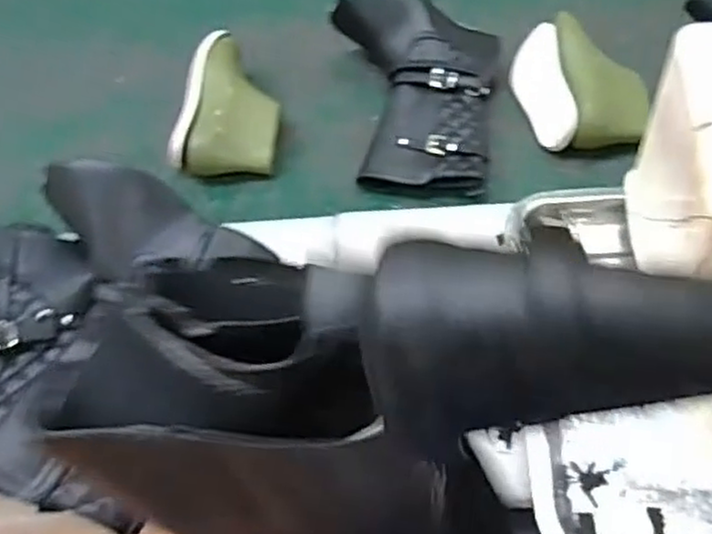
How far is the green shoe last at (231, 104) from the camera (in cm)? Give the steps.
Opposite edges: (224, 30), (224, 178)
Real span: about 14.5 cm
Apparent span = 178 - 30 = 148 px
Focal length: about 730 px
Distance = focal length * real span / apparent span = 730 * 14.5 / 148 = 71.5 cm
